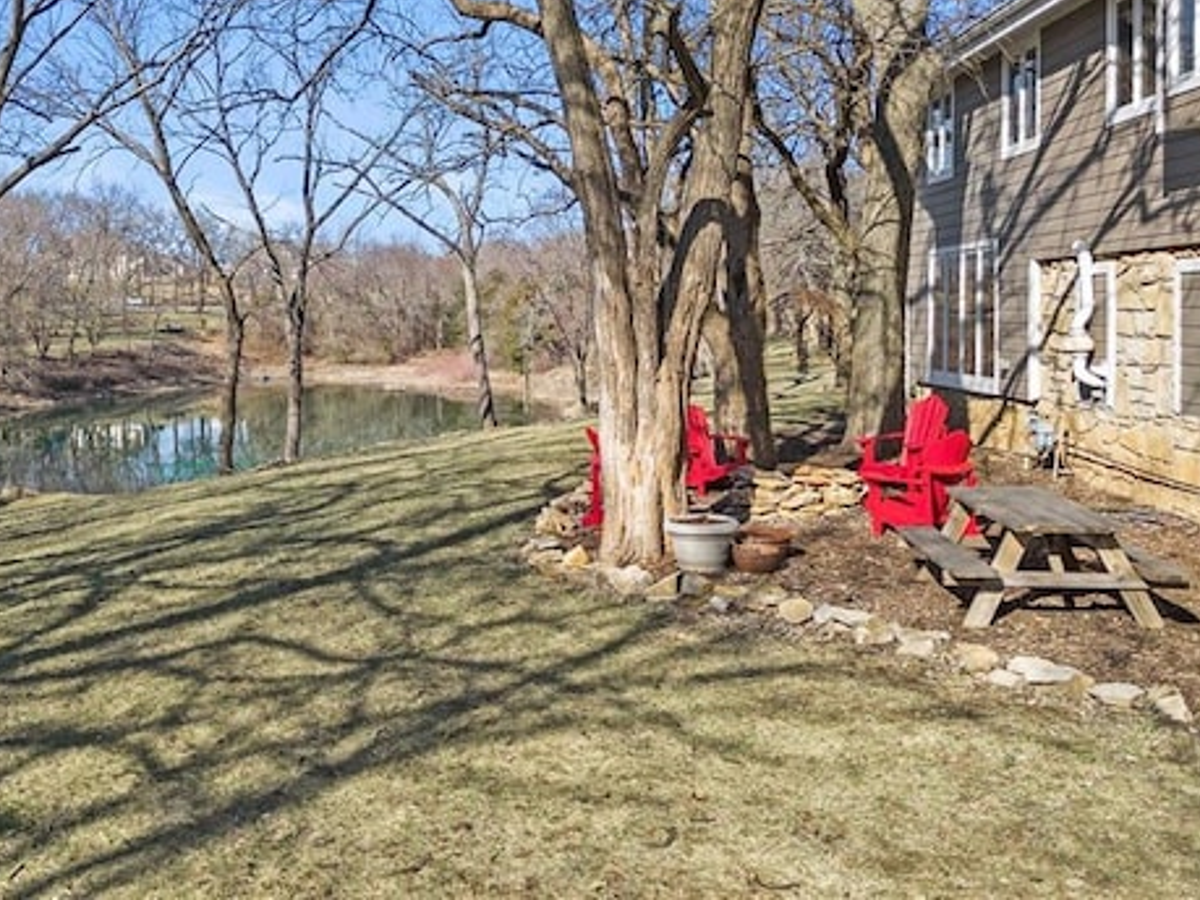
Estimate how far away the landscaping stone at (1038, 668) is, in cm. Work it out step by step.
Edge pixels: (1007, 661), (1075, 678)
Real span ≈ 30.0 cm
Apparent span = √((1075 - 1007)² + (678 - 661)²) = 70 px
Focal length ≈ 1070 px
Distance from the camera = focal length · real span / apparent span = 1070 · 30.0 / 70 = 458.6 cm
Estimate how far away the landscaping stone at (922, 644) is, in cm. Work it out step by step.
Edge pixels: (896, 643), (947, 645)
Real span ≈ 24.1 cm
Apparent span = √((947 - 896)² + (645 - 643)²) = 51 px
Distance from the camera = focal length · real span / apparent span = 1070 · 24.1 / 51 = 505.6 cm
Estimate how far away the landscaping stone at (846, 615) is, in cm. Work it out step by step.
Edge pixels: (814, 612), (870, 621)
Real span ≈ 28.6 cm
Apparent span = √((870 - 814)² + (621 - 612)²) = 57 px
Distance from the camera = focal length · real span / apparent span = 1070 · 28.6 / 57 = 536.9 cm
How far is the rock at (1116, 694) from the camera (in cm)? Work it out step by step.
Edge pixels: (1087, 690), (1143, 696)
Real span ≈ 22.8 cm
Apparent span = √((1143 - 1087)² + (696 - 690)²) = 56 px
Distance from the camera = focal length · real span / apparent span = 1070 · 22.8 / 56 = 435.6 cm
